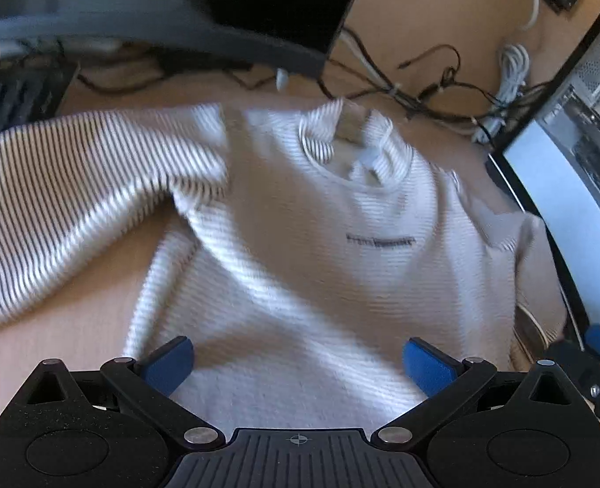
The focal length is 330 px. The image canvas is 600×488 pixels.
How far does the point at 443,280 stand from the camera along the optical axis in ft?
0.769

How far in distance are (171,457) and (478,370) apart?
8.6 centimetres

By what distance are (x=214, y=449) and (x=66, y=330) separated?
12.7cm

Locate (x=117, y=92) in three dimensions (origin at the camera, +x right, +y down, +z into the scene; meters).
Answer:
(-0.165, -0.140, 0.244)

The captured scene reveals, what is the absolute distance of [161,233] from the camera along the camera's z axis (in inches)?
7.18

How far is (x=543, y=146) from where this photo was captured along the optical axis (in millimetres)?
353

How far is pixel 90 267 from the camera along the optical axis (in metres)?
0.155

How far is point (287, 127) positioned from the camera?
0.857 ft

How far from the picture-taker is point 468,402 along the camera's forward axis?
70 mm

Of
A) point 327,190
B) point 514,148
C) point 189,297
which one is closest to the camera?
point 189,297

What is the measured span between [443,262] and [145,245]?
0.216 m

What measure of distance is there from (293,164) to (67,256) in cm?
17.4

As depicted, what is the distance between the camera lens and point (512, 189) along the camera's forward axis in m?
0.400

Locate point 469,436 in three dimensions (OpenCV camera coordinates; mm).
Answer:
(36, 40, 53)

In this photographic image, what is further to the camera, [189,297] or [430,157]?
[430,157]

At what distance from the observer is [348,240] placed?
0.746ft

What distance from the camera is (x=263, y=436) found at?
58 mm

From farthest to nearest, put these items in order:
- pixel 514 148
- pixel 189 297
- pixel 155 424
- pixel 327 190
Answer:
1. pixel 514 148
2. pixel 327 190
3. pixel 189 297
4. pixel 155 424

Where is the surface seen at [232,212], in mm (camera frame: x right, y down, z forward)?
(-37, -17, 175)

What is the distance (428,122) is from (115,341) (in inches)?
18.49

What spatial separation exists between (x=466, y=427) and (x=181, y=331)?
13.6 cm

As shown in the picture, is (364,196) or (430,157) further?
(430,157)

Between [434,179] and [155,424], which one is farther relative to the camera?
[434,179]
